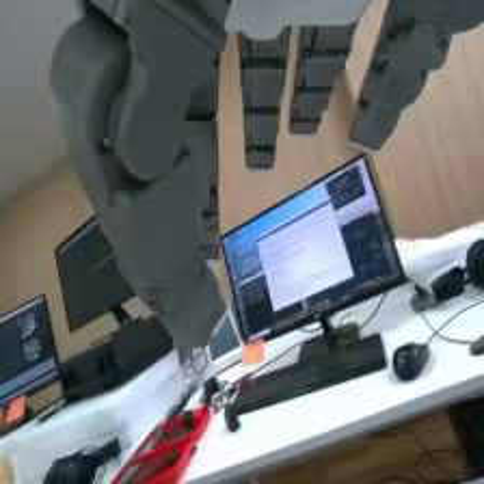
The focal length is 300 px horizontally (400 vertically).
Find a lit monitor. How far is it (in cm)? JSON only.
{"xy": [297, 260], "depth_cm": 99.1}
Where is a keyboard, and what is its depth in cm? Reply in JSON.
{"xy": [307, 379], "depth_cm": 76.7}
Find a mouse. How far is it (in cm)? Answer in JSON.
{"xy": [411, 361], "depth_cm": 59.3}
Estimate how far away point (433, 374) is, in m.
0.566
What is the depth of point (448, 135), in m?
2.167
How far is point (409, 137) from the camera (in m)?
2.239
